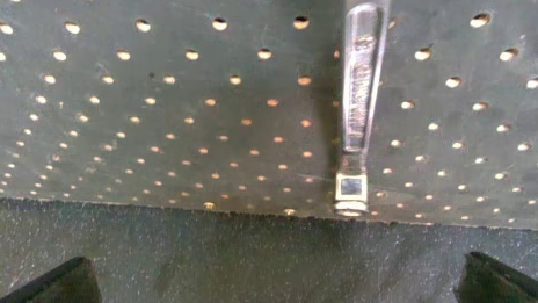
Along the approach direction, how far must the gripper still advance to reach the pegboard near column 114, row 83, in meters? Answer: 0.073 meters.
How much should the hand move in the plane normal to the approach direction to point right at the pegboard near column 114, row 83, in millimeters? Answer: 68 millimeters to the left and 28 millimeters up.
